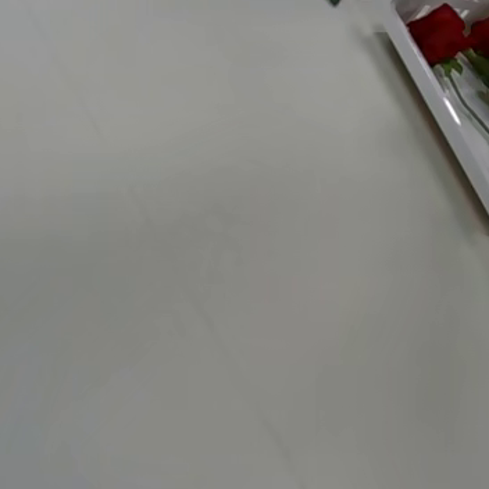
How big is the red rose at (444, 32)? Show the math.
Physical size: about 6.1 cm
Edges: (419, 46), (463, 22)
Size in pixels = sqrt((463 - 419)^2 + (46 - 22)^2) = 50 px
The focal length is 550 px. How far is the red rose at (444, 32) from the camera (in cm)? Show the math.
Depth = focal length * physical size / size in pixels = 550 * 6.1 / 50 = 67.1 cm
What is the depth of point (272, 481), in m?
0.391
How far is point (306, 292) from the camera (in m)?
0.475
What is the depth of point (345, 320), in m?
0.488
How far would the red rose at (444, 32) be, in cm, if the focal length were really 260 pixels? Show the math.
Depth = focal length * physical size / size in pixels = 260 * 6.1 / 50 = 31.7 cm
